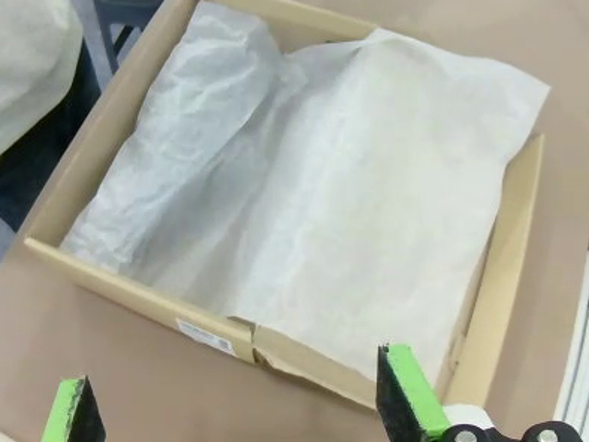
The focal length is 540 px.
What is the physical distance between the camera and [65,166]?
46.5 centimetres

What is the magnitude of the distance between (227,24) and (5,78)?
0.891 ft

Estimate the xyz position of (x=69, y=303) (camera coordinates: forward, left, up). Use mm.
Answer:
(514, 229, -86)

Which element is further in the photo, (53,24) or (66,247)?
(53,24)

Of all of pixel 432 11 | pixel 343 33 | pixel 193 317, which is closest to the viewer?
pixel 193 317

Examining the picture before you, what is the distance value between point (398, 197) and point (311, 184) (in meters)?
0.08

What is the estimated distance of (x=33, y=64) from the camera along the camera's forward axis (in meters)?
0.57

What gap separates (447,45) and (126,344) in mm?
519

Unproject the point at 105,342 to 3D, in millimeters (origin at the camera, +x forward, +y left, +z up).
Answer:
(500, 185, -121)

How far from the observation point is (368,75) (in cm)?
46.3

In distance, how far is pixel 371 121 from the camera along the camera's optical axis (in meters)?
0.46

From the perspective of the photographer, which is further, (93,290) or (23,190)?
(23,190)

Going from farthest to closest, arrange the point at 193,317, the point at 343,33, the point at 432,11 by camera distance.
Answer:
the point at 432,11
the point at 343,33
the point at 193,317

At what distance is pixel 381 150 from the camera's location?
454mm

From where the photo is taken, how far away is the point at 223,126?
1.529ft

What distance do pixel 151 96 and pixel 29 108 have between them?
0.24m

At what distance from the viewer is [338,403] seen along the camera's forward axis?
474 millimetres

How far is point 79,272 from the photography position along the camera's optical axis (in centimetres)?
41.7

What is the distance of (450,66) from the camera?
0.47 m

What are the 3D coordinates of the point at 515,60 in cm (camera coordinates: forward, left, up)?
(64.1, -28.8, 20.5)

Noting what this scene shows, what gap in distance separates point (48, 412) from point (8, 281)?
0.499 ft

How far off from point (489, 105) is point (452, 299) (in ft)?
0.59
